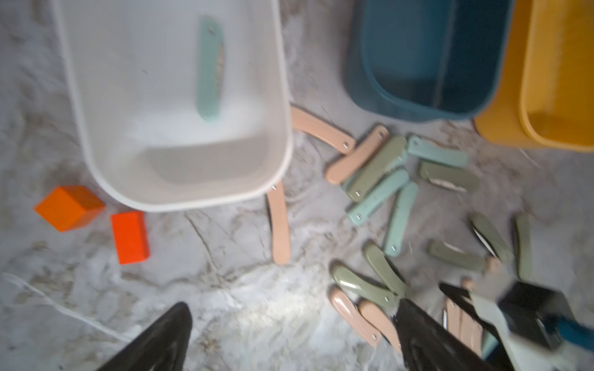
**Question:** What is the Euclidean distance from the gripper fingertips to the white tub at pixel 165,160?
**Answer:** around 20.7 cm

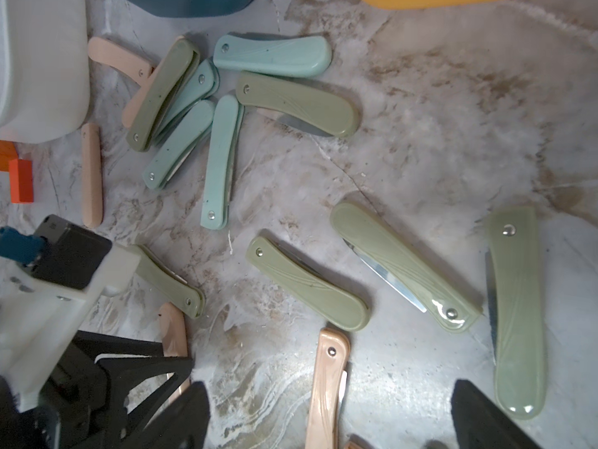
**Question:** What is the Euclidean distance from the gripper fingertips to the curved knife at pixel 386,254?
**Answer:** around 8.5 cm

